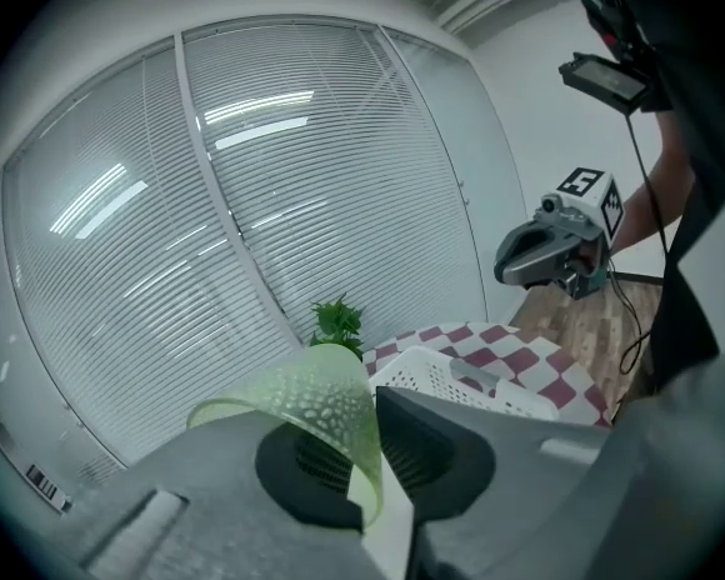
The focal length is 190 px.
> Which of the point at [425, 298] or the point at [501, 190] is the shorter distance from the camera?
The point at [425, 298].
> nearer the camera? the point at [241, 198] or the point at [478, 305]
The point at [241, 198].
> Has the point at [469, 295] got more than 60 cm of space between it and the camera?
Yes.
> Need the camera-distance difference: the point at [384, 291] minus the point at [223, 360].
About 24.8 cm.
